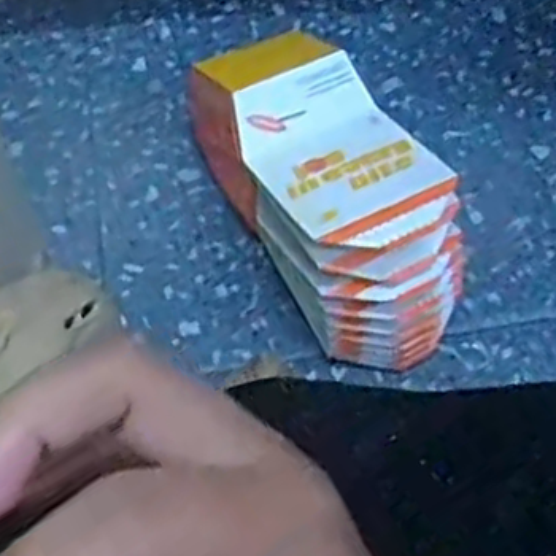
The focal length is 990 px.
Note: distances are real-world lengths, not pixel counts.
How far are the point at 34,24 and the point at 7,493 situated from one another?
2.214 ft

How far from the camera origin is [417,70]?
0.788 m

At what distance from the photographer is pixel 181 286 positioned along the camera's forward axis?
2.318 ft

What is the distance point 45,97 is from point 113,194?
0.105m

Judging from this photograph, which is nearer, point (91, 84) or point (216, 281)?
point (216, 281)

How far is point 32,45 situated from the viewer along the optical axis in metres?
0.795

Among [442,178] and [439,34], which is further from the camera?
[439,34]

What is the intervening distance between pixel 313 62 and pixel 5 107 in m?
0.253

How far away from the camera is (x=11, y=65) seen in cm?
78.2

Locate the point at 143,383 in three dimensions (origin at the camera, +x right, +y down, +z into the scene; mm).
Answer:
(-26, 21, 200)

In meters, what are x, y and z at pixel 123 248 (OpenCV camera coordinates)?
(-0.111, -0.022, 0.719)

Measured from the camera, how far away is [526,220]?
716 millimetres

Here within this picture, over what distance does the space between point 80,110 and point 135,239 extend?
124 millimetres

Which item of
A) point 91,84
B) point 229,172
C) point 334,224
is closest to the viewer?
point 334,224

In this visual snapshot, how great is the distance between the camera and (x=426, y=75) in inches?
30.89

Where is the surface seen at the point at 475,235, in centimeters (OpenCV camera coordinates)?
(14.3, -3.1, 70.9)

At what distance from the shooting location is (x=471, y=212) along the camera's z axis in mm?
721

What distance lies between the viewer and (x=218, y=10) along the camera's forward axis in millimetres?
821

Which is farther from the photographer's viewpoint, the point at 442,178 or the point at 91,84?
the point at 91,84

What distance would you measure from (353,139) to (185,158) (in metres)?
0.148

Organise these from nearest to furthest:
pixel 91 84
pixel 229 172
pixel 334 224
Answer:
1. pixel 334 224
2. pixel 229 172
3. pixel 91 84

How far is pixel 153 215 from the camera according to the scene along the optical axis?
0.731 meters

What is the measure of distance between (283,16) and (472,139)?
194mm
